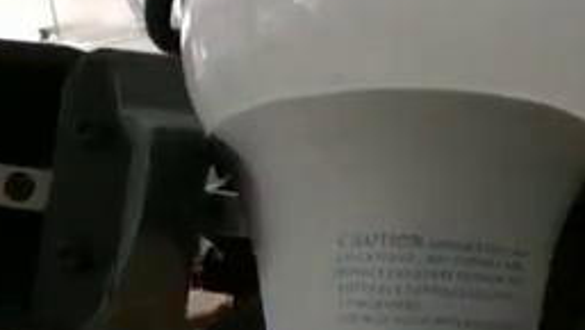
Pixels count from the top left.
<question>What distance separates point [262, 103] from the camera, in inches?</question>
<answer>3.3</answer>
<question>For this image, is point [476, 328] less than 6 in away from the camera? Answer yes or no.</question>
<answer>Yes.</answer>
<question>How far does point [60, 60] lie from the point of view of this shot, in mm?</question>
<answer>159</answer>
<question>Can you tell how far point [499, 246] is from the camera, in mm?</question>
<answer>81</answer>
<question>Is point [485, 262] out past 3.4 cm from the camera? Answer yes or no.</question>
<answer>Yes.</answer>
